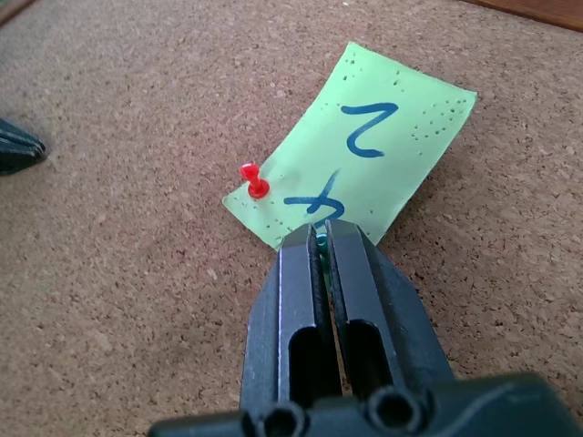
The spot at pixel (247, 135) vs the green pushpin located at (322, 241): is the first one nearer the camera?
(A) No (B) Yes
A
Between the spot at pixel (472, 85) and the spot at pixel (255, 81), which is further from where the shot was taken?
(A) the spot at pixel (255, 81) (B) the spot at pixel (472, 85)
A
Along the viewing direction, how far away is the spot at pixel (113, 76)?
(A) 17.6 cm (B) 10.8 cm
A
